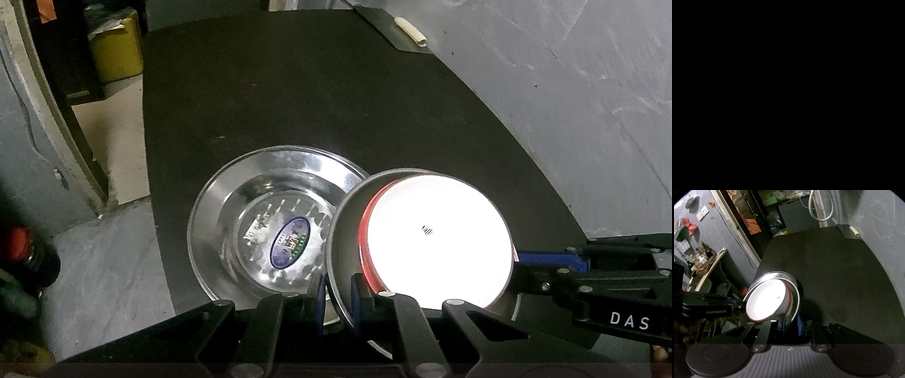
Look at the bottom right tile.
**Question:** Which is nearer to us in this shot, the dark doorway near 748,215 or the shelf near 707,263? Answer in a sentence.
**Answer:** Between the dark doorway near 748,215 and the shelf near 707,263, the one that comes first in depth is the shelf.

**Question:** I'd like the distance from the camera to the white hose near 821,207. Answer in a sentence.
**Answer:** The estimated depth of the white hose near 821,207 from the camera is 60.2 cm.

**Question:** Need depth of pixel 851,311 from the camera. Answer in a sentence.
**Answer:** The z-distance from the camera to pixel 851,311 is 22.6 cm.

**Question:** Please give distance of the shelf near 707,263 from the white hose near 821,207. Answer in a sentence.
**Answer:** Measured in 3D, the distance from the shelf near 707,263 to the white hose near 821,207 is 112.8 cm.

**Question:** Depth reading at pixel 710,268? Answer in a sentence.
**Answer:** The range from the camera to pixel 710,268 is 76.0 cm.

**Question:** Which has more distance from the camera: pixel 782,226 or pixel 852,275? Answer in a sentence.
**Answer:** Of pixel 852,275 and pixel 782,226, the one with the larger depth is pixel 782,226.

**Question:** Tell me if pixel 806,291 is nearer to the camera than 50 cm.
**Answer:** yes

